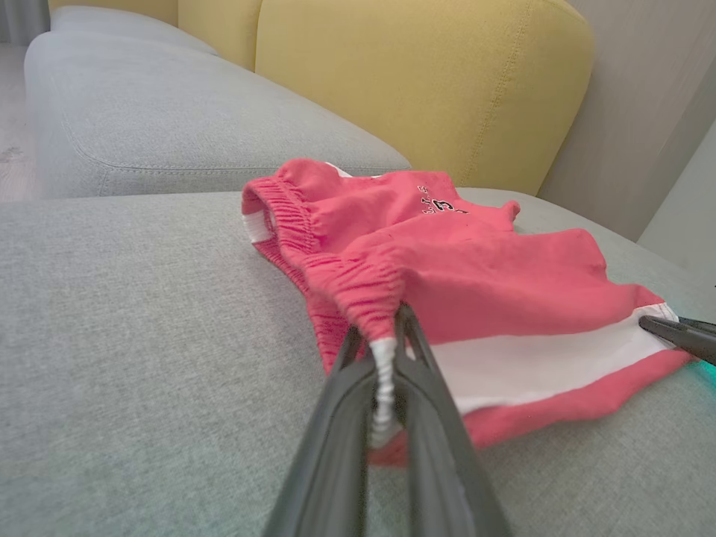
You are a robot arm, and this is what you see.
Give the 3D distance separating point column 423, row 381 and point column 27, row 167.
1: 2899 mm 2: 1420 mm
2
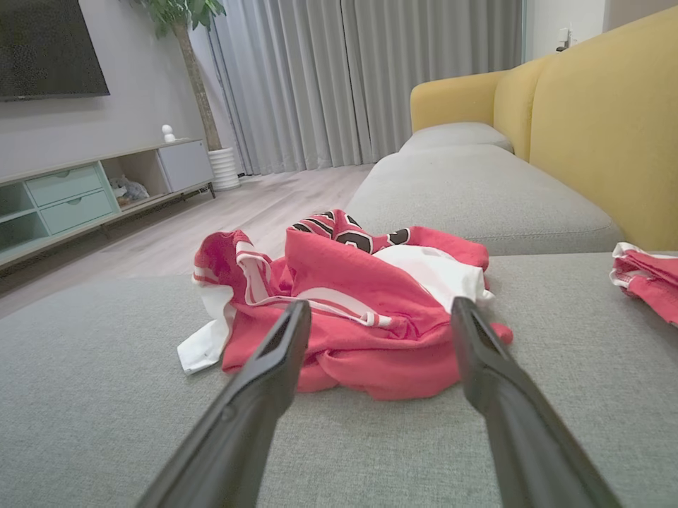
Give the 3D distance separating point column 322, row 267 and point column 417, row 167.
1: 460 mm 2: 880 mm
2
